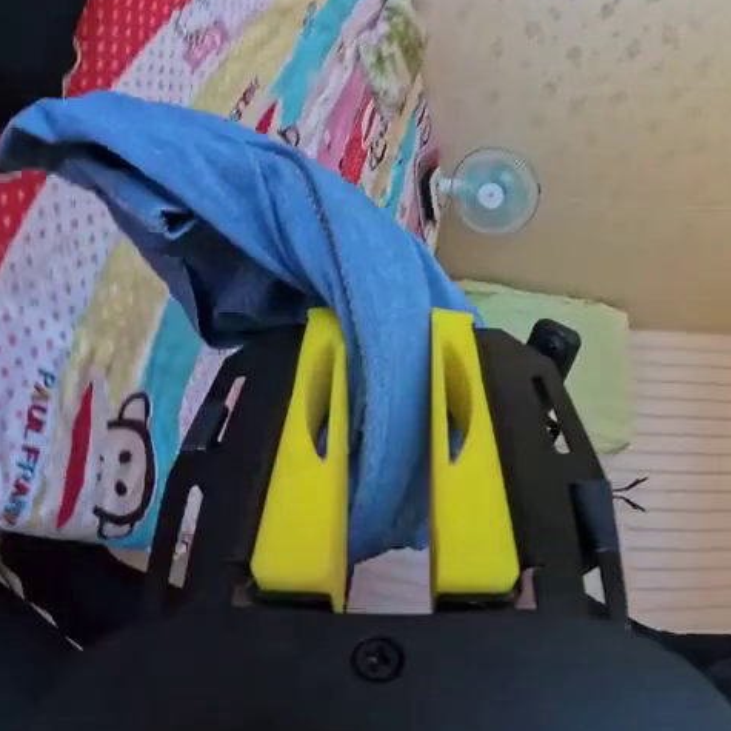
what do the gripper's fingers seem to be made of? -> yellow plastic or rubber
In this picture, how far from the camera is the spot at (605, 368)? -> Approximately 7.4 feet.
Can you tell how far the wall fan at (491, 190) is from the camera? -> Approximately 4.9 feet.
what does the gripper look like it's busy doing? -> picking up or moving a garment
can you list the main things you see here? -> a blue piece of clothing, a black and yellow gripper, colorful cartoon-print bedding, a small fan and a pale green item by the wall.
please estimate depth for the point at (579, 53) -> Approximately 3.6 feet.
